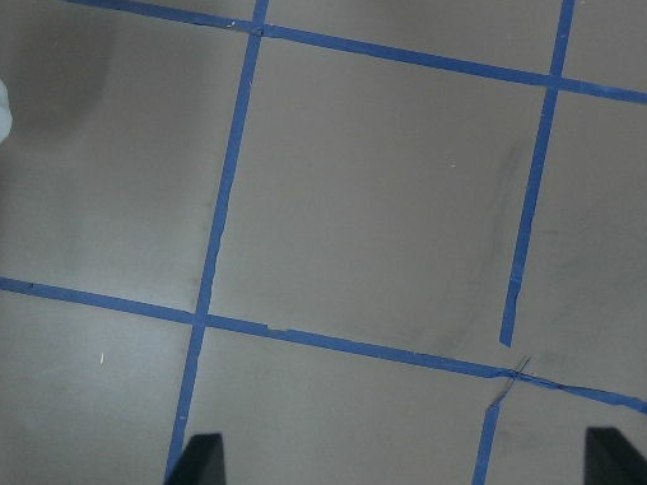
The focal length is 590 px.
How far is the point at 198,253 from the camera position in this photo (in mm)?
483

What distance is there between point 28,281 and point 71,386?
9.2cm

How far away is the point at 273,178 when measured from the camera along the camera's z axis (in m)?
0.477

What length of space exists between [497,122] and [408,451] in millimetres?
274

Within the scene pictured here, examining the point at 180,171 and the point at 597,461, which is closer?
the point at 597,461

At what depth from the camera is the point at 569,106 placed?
461 mm

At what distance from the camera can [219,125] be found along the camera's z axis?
1.570 ft

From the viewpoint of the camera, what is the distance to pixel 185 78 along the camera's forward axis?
47.9 cm

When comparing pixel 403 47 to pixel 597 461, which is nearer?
pixel 597 461

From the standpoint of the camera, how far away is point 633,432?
18.33 inches

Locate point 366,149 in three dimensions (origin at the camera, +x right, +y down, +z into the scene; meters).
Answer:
(0.034, -0.075, 0.472)

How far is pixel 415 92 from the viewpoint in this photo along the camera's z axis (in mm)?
468

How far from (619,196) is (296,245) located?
0.860 feet

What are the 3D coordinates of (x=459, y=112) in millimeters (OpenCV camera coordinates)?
(109, -104, 467)

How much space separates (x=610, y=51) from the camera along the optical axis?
0.458m

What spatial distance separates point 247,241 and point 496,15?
0.882 feet

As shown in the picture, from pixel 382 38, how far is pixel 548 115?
14.6 centimetres

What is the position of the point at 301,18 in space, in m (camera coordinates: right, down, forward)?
(-0.018, -0.180, 0.472)

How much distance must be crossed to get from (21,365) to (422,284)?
1.088 ft

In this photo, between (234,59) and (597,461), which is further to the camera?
(234,59)

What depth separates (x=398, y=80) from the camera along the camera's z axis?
1.538ft
